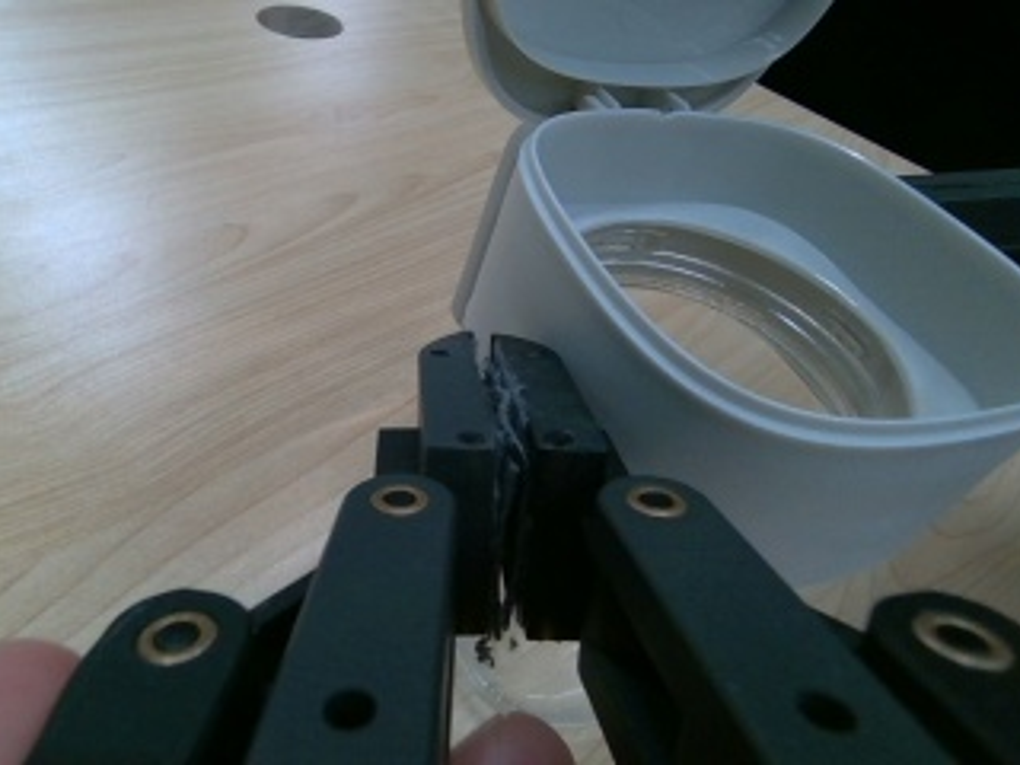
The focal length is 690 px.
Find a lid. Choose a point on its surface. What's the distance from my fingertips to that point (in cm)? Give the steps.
Where the fingertips would meet: at (473, 428), depth ≈ 11.4 cm
Lid: at (645, 55), depth ≈ 12.8 cm
Forward = object depth − fingertip depth = 12.8 − 11.4 = 1.4 cm
Right of the fingertips ≈ 3.3 cm
Down from the fingertips ≈ -6.8 cm
Distance = √(forward² + right² + down²) = √(1.4² + 3.3² + (-6.8)²) = 7.7 cm
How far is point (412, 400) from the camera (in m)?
0.208
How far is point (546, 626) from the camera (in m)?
0.084
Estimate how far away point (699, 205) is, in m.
0.128
